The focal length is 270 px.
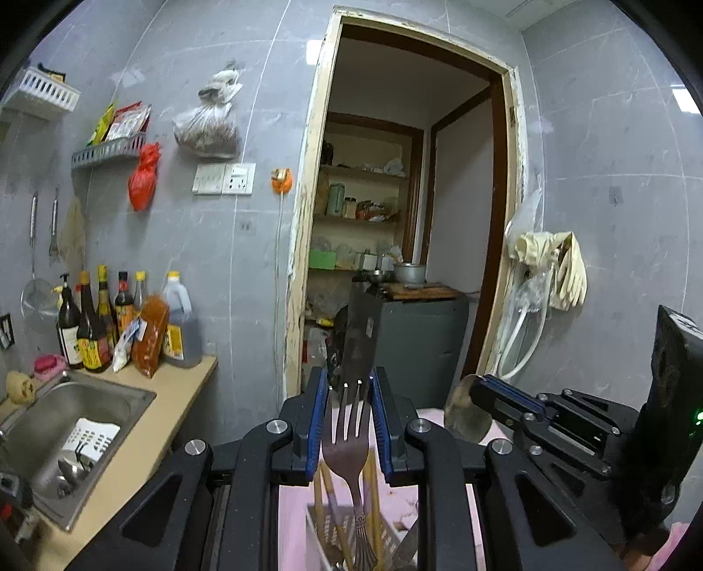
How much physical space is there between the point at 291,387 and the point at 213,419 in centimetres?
30.4

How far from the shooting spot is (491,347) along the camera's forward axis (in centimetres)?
88.8

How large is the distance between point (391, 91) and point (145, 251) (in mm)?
1994

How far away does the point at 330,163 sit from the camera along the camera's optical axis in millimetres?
1795

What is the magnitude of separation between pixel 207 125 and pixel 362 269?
1523 millimetres

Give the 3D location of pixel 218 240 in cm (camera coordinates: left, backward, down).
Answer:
(34.5, -64.8, -17.5)

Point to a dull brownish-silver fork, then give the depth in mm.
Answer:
(349, 444), 113 mm

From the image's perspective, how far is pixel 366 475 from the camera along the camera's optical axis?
0.688 ft

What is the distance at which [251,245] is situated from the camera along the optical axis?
669 mm

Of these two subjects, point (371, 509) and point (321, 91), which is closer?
point (371, 509)

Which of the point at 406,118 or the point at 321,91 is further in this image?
the point at 406,118

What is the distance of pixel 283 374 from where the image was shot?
77.6 cm

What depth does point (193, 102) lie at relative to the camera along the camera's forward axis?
520 mm

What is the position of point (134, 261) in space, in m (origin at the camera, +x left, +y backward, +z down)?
(0.629, -0.608, -0.133)

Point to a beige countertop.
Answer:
(145,435)

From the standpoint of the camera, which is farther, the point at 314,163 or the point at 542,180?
the point at 542,180

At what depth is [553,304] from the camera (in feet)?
2.168

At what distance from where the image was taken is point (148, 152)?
49.3 centimetres

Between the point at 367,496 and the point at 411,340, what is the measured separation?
104.8 cm
